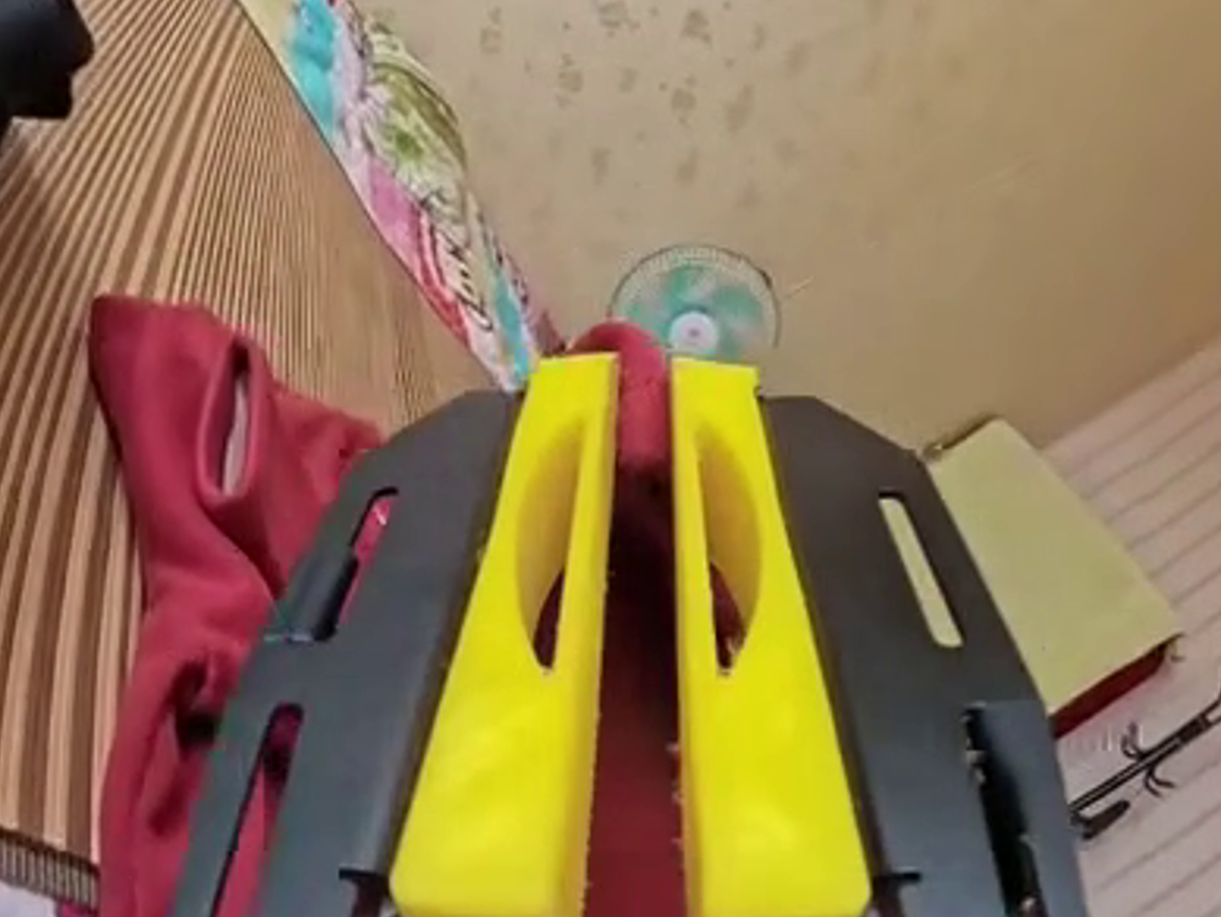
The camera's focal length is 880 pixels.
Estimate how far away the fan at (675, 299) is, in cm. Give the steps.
Actual size ≈ 34.1 cm
Edge pixels: (614, 293), (773, 309)
Apparent size = sqrt((773 - 614)^2 + (309 - 293)^2) = 160 px
Distance = focal length * actual size / apparent size = 880 * 34.1 / 160 = 187.6 cm
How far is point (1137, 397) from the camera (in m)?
2.955
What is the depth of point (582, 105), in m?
1.798
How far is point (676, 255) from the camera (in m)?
1.869
